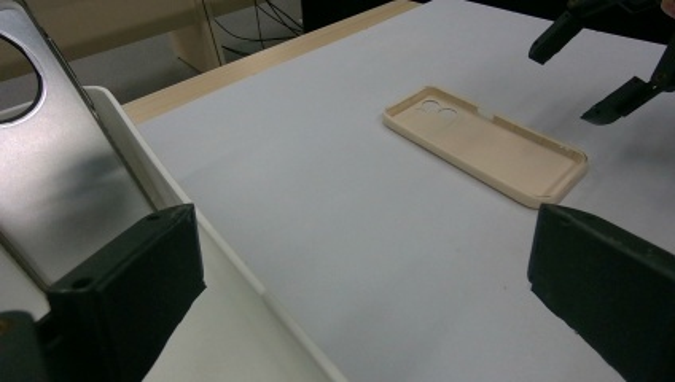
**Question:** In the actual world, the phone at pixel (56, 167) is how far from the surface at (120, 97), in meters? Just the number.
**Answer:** 1.86

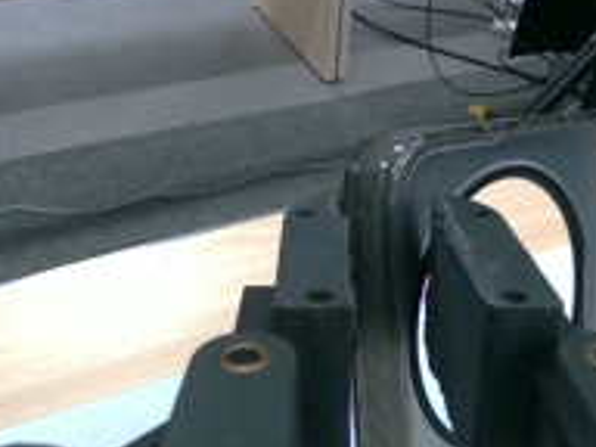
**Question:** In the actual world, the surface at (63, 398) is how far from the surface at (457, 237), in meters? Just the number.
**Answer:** 0.23

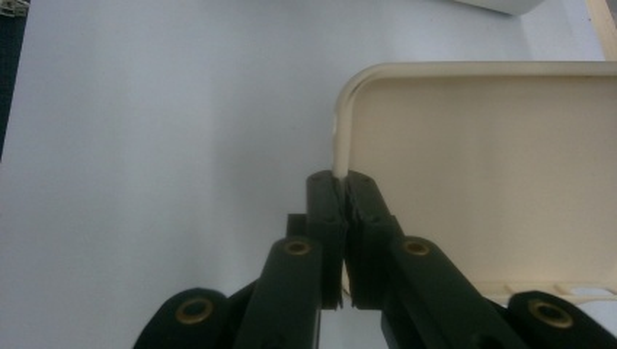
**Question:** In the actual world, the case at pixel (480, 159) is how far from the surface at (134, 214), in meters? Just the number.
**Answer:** 0.17

